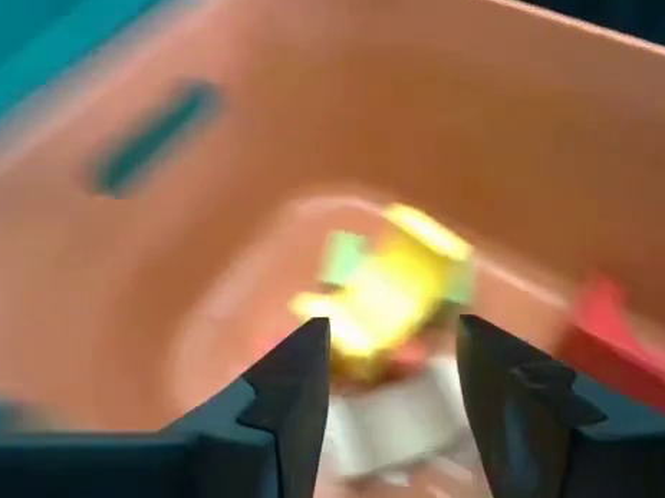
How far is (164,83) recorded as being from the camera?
0.555ft

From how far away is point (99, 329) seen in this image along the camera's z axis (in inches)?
7.00

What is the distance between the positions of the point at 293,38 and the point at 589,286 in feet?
0.555

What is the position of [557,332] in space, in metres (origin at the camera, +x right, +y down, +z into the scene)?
(0.104, 0.038, 0.211)

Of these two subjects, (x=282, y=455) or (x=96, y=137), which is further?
(x=96, y=137)

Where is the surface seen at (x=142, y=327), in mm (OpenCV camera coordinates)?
(-80, 34, 200)

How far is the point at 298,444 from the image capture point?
0.235 ft

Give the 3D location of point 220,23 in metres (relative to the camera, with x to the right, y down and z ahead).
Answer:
(-0.041, -0.084, 0.174)

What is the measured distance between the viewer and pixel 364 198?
254 mm

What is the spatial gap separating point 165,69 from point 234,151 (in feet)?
0.160

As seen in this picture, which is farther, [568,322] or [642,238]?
[568,322]

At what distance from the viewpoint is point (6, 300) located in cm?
14.0

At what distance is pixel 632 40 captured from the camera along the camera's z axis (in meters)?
0.136

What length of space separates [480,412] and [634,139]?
12.0 cm

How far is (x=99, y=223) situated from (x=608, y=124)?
0.181 meters

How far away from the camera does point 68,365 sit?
0.158 meters

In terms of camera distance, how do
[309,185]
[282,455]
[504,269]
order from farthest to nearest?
[309,185] > [504,269] > [282,455]

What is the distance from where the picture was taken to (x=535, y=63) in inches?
6.14

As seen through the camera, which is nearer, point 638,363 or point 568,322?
point 638,363

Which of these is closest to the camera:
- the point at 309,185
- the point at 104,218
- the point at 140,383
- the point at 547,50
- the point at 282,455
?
the point at 282,455

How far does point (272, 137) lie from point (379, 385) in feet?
0.397

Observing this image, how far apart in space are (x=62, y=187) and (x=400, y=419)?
14.6 centimetres

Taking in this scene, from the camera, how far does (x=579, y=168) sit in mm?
173
